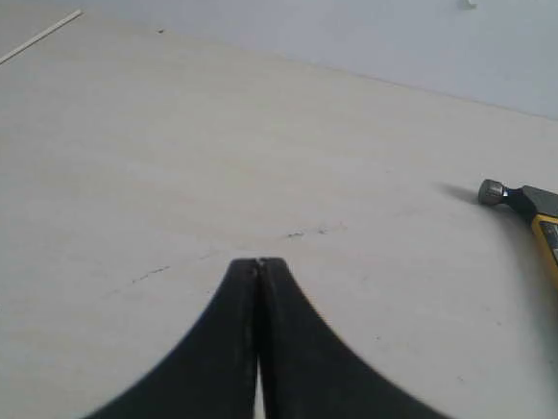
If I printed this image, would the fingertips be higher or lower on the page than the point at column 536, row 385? Higher
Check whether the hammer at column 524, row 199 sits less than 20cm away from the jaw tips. No
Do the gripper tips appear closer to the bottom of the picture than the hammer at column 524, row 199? Yes
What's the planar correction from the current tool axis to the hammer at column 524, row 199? 24.8cm right / 11.1cm down
